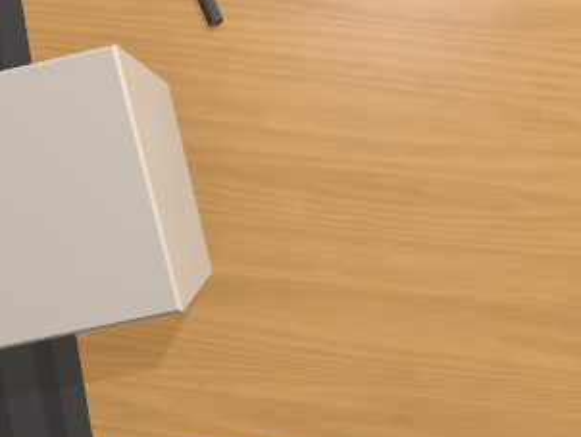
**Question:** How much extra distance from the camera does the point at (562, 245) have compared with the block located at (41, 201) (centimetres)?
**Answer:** About 6.2cm

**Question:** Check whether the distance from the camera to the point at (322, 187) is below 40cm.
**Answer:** Yes

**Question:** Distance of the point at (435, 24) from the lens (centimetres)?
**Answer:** About 19.2cm

